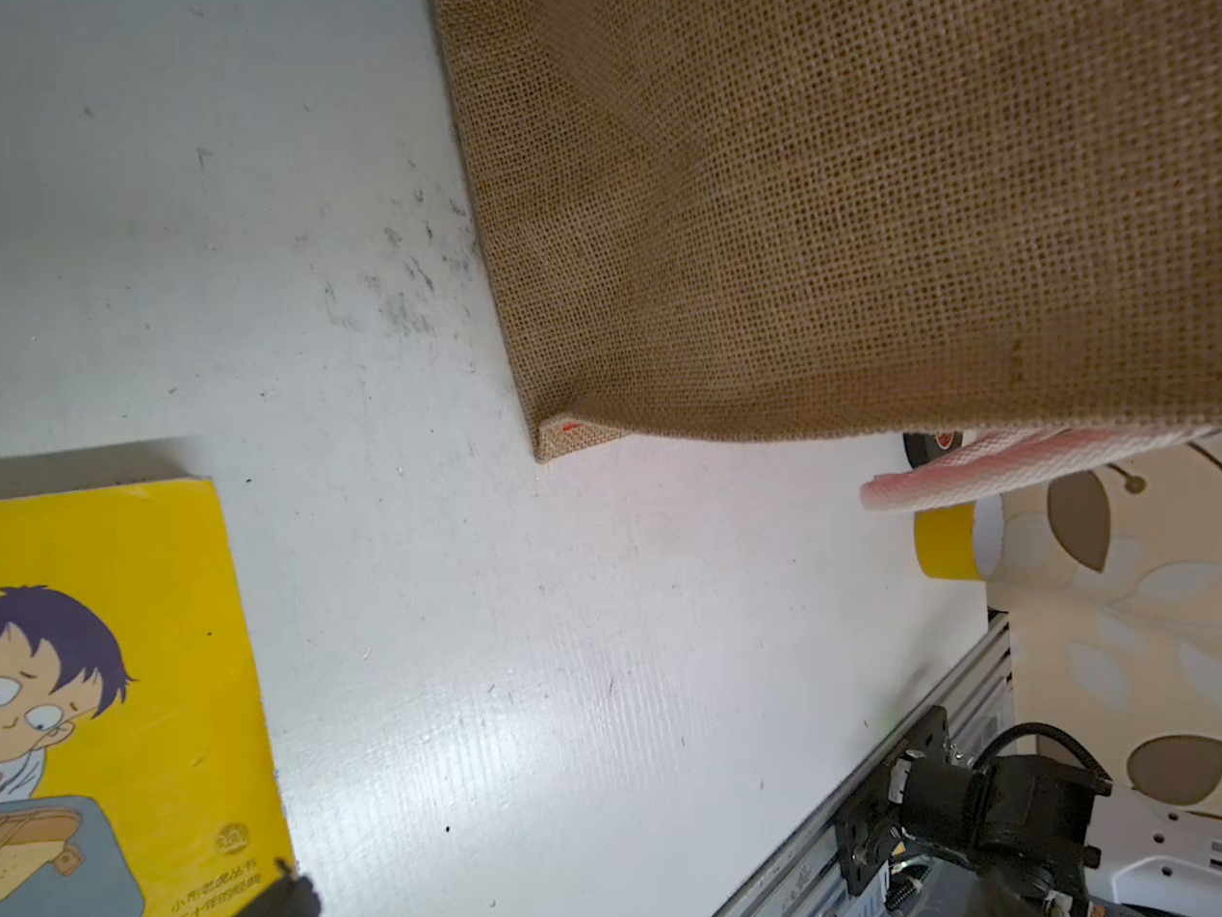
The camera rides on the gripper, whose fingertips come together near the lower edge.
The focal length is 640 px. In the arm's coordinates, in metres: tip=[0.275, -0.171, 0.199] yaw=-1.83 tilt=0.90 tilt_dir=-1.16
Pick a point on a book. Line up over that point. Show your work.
Book: pixel (2, 822)
Spot straight below the gripper: (271, 719)
Gap right in the image ≈ -0.067 m
Gap up in the image ≈ -0.013 m
Image right, in the arm's axes = (cos(yaw), sin(yaw)) = (cos(-1.83), sin(-1.83)) = (-0.256, -0.967)
Image up, in the arm's axes = (-sin(yaw), cos(yaw)) = (0.967, -0.256)
Move = gap right × image right + gap up × image up = -0.067 × (-0.256, -0.967) + (-0.013) × (0.967, -0.256) = (0.005, 0.068) m
Goal = tip + move = (0.275, -0.171) + (0.005, 0.068) = (0.280, -0.103) m
Length of the move = √(0.005² + 0.068²) = 0.068 m
Already lined up (within 0.02 m)? 0.068 ≥ 0.02, so no
